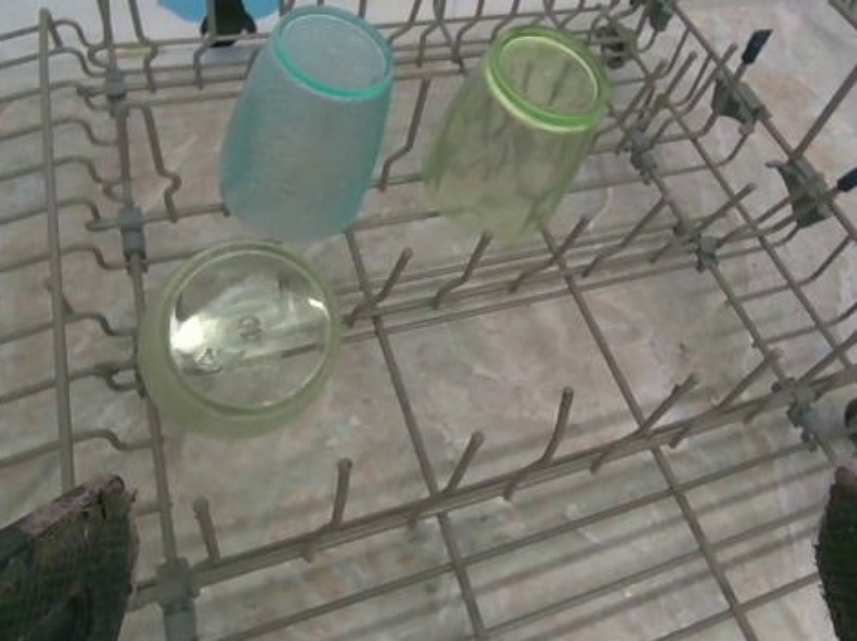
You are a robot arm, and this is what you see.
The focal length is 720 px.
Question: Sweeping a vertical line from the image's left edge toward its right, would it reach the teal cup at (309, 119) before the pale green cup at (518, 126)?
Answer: yes

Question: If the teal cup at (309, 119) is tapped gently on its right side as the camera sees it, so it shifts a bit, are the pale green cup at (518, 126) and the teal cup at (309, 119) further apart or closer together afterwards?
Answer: further apart

